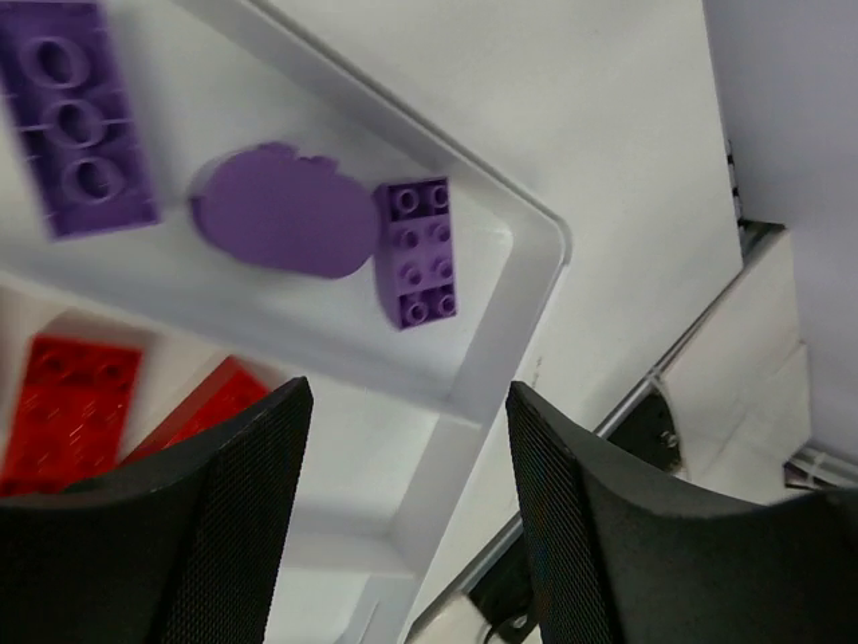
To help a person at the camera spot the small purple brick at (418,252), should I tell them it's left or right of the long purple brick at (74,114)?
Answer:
Right
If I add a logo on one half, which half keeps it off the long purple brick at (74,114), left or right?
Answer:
Right
